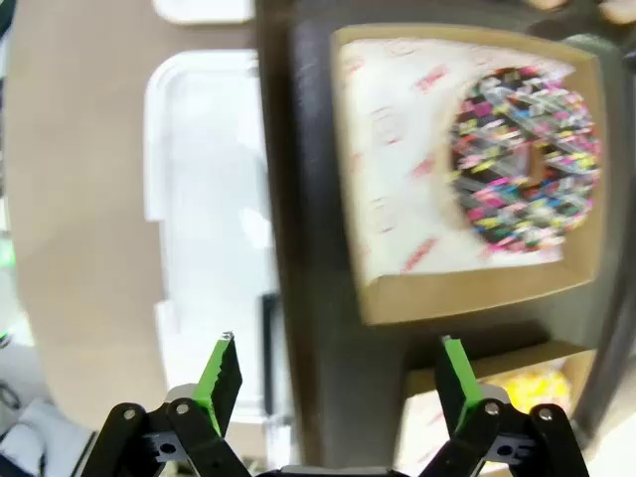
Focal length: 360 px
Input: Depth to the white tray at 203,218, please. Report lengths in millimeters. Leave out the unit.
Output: 385
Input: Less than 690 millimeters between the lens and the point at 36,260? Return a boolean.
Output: True
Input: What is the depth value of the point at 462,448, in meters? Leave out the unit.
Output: 0.073
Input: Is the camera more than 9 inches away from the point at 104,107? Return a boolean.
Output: True
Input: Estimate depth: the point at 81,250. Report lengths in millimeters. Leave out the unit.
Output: 392
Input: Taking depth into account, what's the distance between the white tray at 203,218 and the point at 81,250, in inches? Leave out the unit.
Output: 7.1
